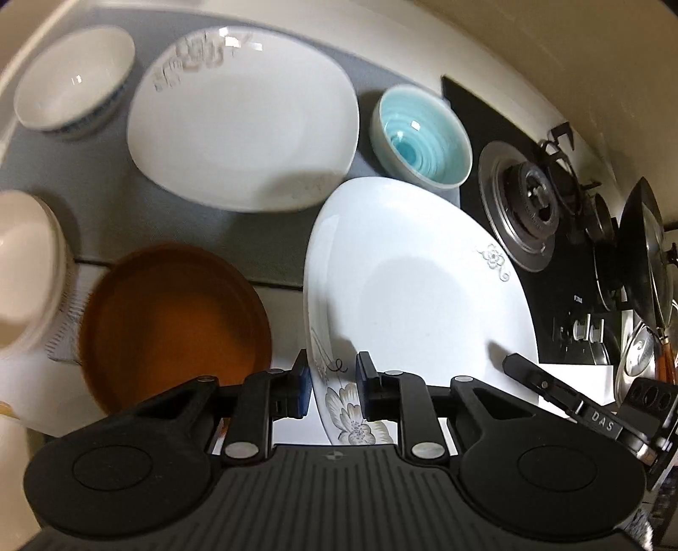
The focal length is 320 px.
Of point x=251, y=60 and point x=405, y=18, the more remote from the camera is point x=405, y=18.
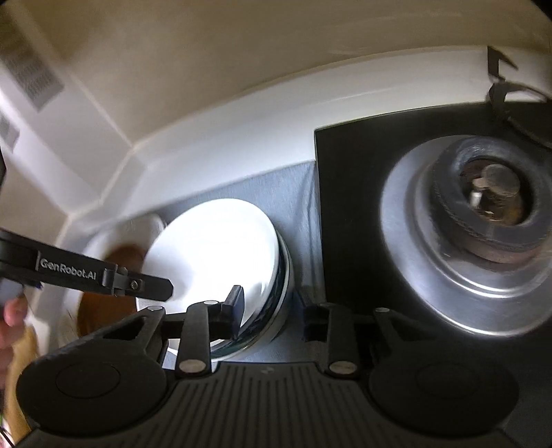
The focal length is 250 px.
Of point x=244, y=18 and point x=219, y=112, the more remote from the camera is point x=219, y=112.
